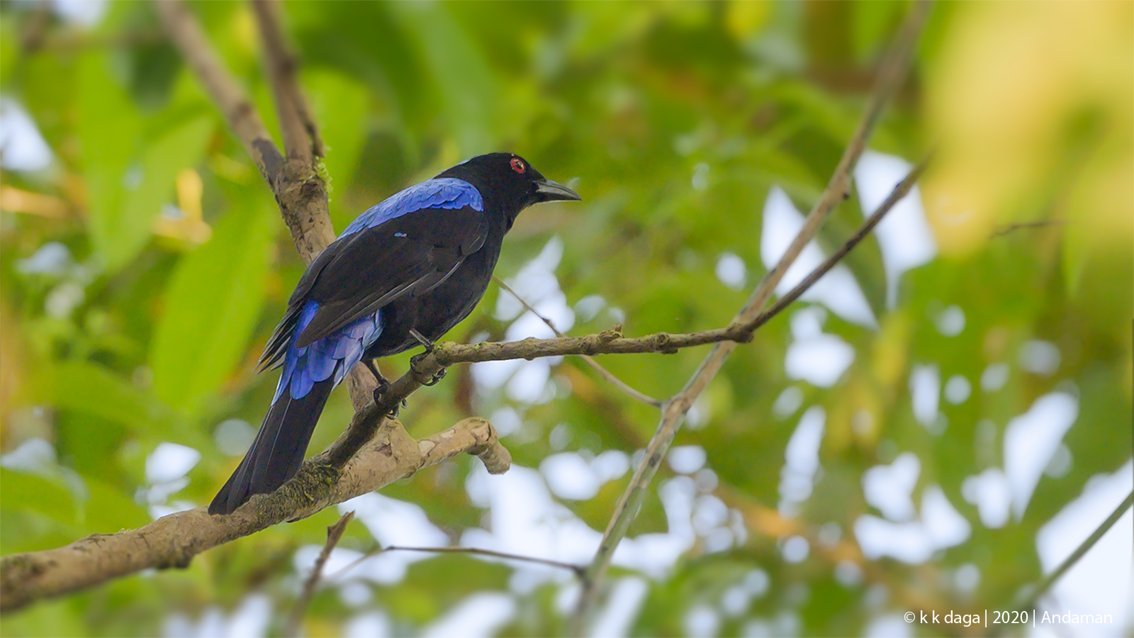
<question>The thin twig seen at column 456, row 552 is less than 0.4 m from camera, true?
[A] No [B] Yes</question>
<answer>A</answer>
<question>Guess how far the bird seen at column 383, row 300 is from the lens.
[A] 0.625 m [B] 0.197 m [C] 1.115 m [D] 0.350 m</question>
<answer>A</answer>
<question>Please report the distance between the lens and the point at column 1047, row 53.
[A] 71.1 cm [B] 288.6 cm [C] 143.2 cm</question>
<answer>A</answer>
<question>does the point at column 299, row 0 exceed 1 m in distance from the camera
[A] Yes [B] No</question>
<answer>B</answer>
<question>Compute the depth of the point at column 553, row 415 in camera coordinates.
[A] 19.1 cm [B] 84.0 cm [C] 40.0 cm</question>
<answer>B</answer>
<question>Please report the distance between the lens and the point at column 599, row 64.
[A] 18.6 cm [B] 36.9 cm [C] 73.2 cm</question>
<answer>C</answer>
